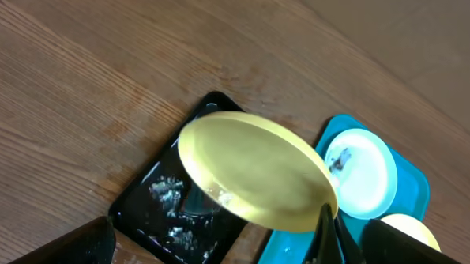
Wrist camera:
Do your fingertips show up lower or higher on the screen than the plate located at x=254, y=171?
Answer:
Lower.
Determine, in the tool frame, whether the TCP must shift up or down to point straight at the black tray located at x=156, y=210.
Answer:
down
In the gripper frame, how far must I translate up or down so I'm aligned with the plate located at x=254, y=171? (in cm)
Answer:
down: 8.6
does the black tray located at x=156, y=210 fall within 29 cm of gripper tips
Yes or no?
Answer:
No.
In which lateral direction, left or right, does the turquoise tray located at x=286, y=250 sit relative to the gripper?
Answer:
right
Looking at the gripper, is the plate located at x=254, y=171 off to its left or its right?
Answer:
right
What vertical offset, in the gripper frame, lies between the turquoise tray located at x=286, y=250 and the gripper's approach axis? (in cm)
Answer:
down: 32.1
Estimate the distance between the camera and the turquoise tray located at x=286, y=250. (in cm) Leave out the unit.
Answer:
47.5
